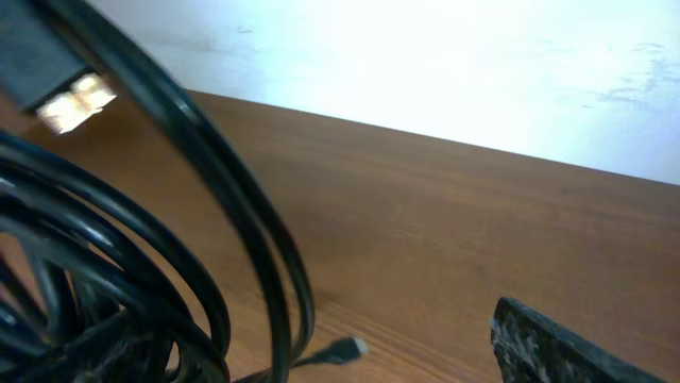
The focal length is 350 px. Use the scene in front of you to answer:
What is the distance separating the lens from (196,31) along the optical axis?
0.747 meters

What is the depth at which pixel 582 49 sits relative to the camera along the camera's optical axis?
0.471 metres

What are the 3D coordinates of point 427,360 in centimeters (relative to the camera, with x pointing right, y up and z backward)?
(10.6, -20.0, -40.4)

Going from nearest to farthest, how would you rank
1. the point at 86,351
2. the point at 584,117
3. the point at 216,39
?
the point at 86,351
the point at 584,117
the point at 216,39

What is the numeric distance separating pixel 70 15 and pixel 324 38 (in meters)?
0.614

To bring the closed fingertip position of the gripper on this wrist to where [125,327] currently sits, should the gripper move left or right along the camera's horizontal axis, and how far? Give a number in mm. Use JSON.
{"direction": "left", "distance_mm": 45}

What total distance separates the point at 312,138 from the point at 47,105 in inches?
25.62

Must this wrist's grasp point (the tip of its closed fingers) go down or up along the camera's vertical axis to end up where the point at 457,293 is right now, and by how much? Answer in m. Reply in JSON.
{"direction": "down", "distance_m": 0.102}

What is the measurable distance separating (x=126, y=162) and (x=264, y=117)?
300mm

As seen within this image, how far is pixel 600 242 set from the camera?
48.9 centimetres

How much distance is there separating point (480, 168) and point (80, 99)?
0.621 meters

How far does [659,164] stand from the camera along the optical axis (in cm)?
53.3

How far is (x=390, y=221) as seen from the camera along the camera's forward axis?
54.8 centimetres

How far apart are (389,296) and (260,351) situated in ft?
0.586

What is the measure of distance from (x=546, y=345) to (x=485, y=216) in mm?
504

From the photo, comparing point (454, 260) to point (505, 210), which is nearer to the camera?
point (454, 260)

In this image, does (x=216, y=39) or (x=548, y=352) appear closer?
(x=548, y=352)

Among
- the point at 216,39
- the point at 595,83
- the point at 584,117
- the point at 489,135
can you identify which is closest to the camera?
the point at 595,83

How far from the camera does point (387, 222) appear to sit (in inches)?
21.54

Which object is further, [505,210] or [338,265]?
[505,210]

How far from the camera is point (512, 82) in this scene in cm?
54.1

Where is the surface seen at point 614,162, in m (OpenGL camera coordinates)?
(0.454, 0.045, -0.559)

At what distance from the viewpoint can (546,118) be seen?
0.557 metres

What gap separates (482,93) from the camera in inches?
22.58

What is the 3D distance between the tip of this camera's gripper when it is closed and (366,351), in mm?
361

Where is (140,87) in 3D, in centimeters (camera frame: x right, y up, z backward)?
(-4.0, 2.1, -6.9)

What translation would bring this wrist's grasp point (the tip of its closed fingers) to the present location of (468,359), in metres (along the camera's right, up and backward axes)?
(0.153, -0.163, -0.306)
